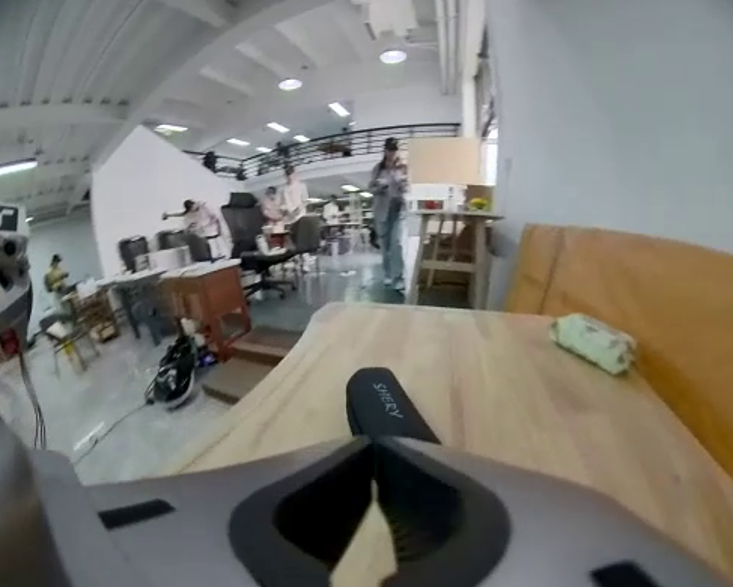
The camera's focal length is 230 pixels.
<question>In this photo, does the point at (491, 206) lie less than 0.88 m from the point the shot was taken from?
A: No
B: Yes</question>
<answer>A</answer>
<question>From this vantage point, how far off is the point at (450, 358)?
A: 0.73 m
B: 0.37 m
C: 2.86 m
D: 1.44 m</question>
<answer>B</answer>
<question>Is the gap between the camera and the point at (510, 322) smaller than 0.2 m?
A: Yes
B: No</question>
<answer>B</answer>
